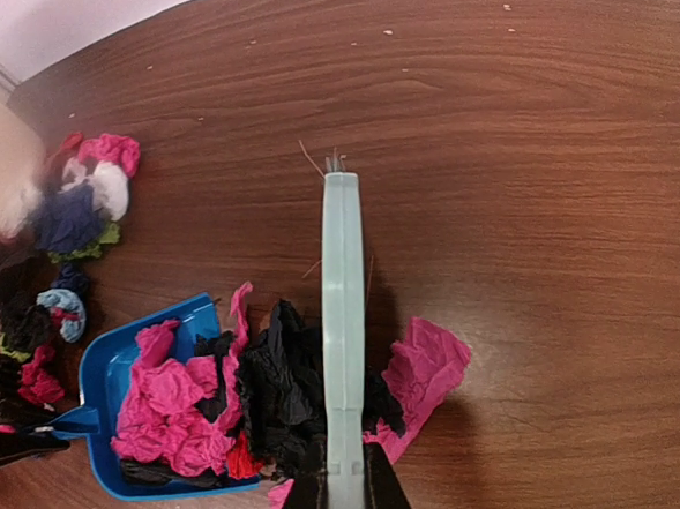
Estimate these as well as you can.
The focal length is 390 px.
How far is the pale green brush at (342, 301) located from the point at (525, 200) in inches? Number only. 7.0
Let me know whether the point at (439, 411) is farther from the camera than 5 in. yes
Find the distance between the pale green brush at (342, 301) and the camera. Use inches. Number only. 3.5
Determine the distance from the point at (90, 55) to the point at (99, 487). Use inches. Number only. 23.2
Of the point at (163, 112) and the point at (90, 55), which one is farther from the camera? point at (90, 55)
